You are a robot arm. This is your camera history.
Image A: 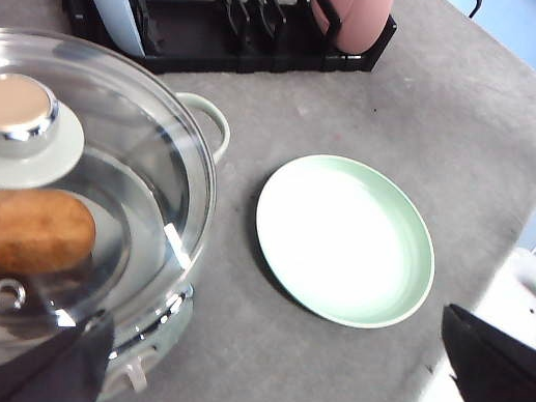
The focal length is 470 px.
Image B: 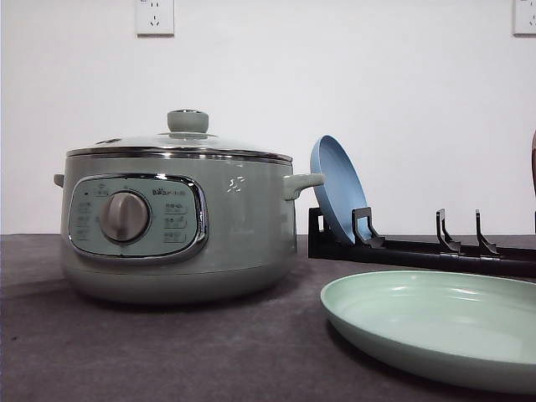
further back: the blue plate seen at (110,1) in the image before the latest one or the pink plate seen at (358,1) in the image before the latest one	the pink plate
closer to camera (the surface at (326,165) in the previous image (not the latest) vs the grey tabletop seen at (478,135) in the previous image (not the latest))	the surface at (326,165) in the previous image (not the latest)
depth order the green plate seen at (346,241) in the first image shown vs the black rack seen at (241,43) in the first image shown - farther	the black rack
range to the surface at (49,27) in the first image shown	56.7 cm
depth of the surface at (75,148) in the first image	28.4 cm
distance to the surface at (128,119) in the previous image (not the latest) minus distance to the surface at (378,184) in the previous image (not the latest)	-17.4 cm
